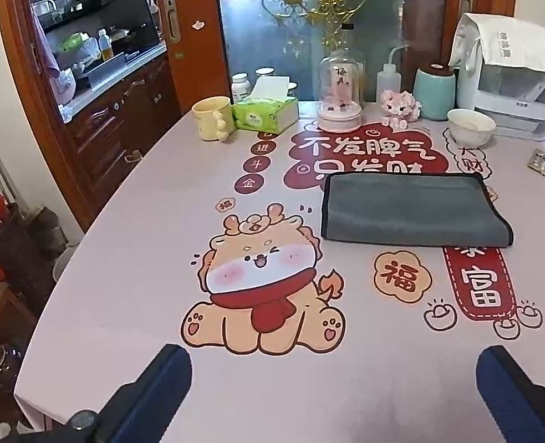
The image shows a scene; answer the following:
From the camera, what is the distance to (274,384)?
351 mm

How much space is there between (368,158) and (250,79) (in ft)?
1.584

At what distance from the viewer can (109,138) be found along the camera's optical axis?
163.8cm

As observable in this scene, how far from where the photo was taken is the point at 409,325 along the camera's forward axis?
37.7 centimetres

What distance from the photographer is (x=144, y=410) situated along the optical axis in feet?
0.247

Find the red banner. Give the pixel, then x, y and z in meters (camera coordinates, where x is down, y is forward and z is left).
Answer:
(479,283), at (0.083, 0.402, -0.283)

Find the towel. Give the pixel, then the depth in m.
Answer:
[413,209], 0.512 m

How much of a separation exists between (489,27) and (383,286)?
62.9cm

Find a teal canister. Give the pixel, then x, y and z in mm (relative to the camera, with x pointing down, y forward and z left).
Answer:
(435, 92), at (-327, 730, -386)

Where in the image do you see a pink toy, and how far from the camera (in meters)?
(399,106), 0.730 meters

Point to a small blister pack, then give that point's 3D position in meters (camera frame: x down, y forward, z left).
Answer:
(543, 164), at (-0.147, 0.589, -0.604)

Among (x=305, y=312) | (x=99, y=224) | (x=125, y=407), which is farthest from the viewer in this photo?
(x=99, y=224)

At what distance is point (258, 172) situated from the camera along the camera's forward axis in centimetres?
67.4

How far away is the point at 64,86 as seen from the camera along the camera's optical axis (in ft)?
4.335

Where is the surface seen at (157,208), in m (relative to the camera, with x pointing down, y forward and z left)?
(-0.027, 0.634, 0.223)

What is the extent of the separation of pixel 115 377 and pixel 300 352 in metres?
0.248

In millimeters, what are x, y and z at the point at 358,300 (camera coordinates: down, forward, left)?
(101, 417, -109)

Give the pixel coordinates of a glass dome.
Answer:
[341,89]

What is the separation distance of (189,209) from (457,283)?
46.4 centimetres

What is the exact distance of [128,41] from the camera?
6.205 feet

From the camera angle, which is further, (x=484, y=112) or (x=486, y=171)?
(x=484, y=112)

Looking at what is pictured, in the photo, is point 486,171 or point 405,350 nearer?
point 405,350

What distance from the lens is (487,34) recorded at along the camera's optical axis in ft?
1.815
